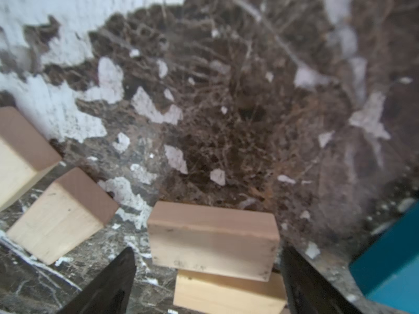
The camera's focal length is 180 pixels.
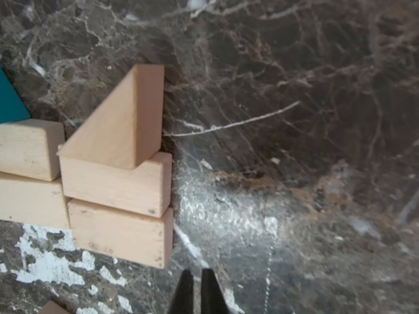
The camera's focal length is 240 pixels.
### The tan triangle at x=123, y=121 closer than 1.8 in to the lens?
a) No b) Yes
a)

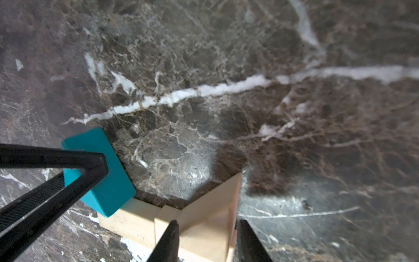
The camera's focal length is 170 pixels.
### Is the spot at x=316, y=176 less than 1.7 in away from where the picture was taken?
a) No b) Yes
a)

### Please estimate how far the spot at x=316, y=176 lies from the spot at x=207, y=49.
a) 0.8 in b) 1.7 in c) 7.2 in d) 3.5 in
d)

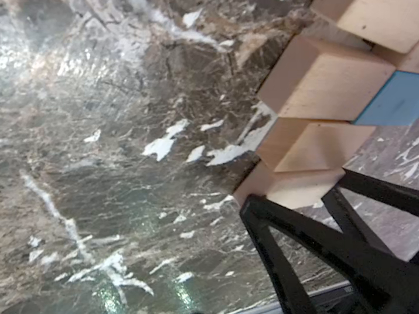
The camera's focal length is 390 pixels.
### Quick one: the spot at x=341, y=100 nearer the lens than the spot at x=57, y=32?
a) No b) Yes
a)

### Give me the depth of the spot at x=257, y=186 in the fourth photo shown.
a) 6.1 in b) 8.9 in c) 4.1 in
b)

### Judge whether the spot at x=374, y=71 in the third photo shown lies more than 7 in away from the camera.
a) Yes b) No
b)

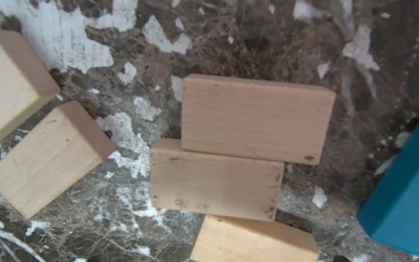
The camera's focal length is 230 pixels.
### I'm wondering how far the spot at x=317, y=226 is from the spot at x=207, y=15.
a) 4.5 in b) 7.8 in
a)

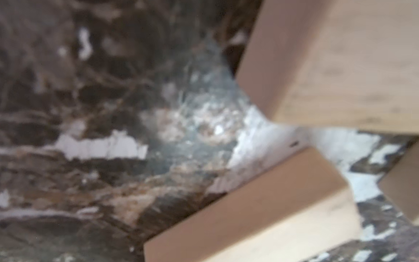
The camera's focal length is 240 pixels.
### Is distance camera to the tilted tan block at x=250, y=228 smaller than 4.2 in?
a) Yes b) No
a)

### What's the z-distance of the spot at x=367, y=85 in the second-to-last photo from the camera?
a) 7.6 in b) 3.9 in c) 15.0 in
b)

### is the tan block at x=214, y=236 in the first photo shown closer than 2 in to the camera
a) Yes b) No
b)

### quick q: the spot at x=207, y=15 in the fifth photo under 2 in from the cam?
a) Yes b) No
b)

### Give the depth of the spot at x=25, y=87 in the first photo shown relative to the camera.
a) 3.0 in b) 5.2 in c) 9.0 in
a)

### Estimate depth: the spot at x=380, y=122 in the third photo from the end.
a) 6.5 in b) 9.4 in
b)

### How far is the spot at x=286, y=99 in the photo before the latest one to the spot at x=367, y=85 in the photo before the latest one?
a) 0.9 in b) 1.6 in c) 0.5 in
b)

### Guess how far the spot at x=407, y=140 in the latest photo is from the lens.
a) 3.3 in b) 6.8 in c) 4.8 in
a)

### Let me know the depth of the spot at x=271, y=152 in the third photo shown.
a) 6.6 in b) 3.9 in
b)

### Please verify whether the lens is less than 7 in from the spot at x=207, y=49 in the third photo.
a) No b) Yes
b)

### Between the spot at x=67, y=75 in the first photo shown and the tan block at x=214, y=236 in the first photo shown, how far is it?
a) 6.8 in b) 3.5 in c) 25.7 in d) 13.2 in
b)

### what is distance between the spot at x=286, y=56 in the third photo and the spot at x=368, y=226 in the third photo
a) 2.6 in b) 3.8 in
b)

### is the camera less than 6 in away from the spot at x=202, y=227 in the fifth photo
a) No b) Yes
b)

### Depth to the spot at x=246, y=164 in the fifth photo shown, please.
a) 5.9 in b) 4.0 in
b)

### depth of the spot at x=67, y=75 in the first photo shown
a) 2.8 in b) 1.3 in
a)

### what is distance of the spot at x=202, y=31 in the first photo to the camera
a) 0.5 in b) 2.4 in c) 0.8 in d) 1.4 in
b)

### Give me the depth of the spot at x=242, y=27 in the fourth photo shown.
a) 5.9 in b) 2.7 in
a)

